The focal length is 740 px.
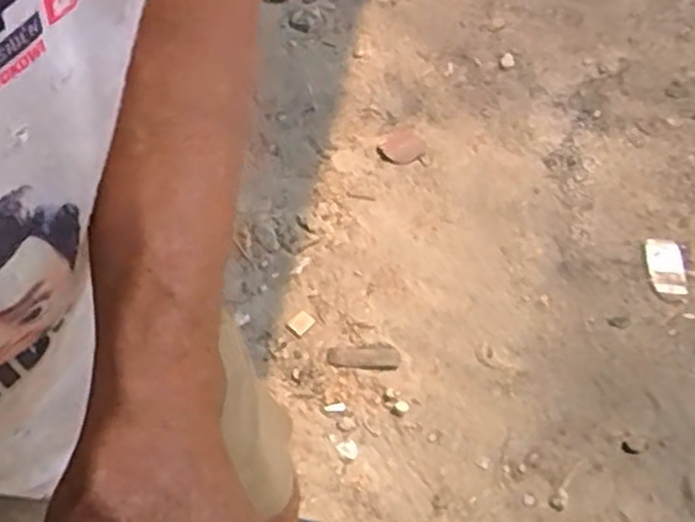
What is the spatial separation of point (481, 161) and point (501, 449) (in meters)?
0.57

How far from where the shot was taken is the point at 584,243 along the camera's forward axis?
1.46 meters

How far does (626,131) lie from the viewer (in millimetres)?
1606

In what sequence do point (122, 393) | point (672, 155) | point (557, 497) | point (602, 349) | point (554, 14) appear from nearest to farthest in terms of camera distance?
point (122, 393) → point (557, 497) → point (602, 349) → point (672, 155) → point (554, 14)

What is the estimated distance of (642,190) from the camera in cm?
152.0

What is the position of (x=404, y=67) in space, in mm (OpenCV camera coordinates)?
(124, -428, 1645)

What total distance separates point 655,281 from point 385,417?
0.58 meters

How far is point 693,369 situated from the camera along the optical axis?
1342 millimetres

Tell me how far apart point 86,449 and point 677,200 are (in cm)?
147.0

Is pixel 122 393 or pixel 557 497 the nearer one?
pixel 122 393

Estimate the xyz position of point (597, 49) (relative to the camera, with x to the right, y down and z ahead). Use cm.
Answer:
(57.8, -48.9, 174.7)

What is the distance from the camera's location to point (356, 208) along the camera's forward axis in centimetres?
144.6

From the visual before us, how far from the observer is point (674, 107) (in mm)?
1654

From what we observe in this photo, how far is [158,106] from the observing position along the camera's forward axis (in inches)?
11.11

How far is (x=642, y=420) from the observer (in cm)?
129.6

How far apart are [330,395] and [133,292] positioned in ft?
3.45

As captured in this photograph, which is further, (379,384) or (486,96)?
(486,96)

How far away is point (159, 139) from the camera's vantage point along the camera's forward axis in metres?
0.28

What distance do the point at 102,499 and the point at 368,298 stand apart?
1136 mm

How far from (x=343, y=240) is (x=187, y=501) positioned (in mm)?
1169

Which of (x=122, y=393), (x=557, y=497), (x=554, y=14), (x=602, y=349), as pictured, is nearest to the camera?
(x=122, y=393)

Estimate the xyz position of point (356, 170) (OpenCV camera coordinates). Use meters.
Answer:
(0.017, -0.182, 1.492)

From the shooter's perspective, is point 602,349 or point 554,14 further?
point 554,14
